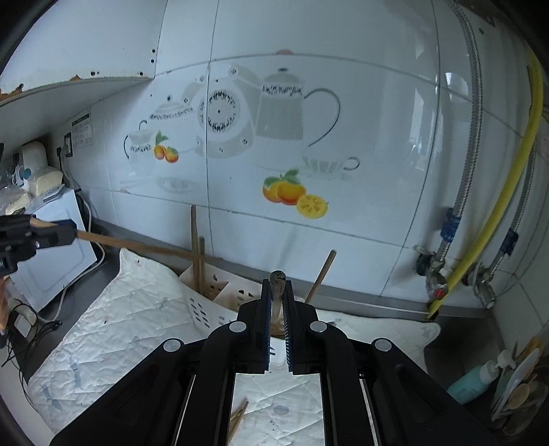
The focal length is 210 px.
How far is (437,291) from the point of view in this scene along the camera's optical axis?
0.730 ft

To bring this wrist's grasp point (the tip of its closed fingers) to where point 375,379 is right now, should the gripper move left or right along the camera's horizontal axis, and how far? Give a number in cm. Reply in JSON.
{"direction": "right", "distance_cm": 3.4}

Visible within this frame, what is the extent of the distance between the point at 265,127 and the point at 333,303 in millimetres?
306

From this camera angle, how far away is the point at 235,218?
353 mm

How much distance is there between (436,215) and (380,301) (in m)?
0.181

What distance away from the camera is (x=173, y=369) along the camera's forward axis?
5.4cm

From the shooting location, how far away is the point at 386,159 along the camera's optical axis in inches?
9.39

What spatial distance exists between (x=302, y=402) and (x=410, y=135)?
431 millimetres

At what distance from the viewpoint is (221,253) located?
402 millimetres

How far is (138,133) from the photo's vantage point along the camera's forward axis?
325 millimetres

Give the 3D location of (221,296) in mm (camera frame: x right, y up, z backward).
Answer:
(-83, -100, -317)

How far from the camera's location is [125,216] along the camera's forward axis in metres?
0.455

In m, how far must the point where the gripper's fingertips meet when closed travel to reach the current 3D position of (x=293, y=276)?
0.253

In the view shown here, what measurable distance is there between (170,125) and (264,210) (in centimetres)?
22.6

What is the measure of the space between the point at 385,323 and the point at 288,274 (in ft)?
0.675

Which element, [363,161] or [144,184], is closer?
[363,161]

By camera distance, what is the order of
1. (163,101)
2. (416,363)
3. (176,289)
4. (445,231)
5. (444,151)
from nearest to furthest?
(444,151)
(445,231)
(163,101)
(416,363)
(176,289)

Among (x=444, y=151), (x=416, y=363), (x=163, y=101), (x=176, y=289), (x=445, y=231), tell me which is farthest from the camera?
(x=176, y=289)

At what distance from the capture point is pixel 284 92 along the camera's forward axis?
0.235 metres

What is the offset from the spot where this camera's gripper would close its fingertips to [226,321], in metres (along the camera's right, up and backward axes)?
(-0.071, -0.095, -0.161)

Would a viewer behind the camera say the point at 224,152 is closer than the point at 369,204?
No

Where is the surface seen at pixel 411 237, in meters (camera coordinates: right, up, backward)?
(0.212, -0.007, -0.275)

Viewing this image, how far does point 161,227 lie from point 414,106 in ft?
1.686

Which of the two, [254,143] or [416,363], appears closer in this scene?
[254,143]

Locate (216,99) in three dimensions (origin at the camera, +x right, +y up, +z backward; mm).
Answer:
(-86, 200, -262)

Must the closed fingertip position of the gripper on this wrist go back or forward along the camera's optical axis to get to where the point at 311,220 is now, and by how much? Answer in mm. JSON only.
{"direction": "forward", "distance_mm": 185}

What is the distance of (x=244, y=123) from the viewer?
0.888 ft
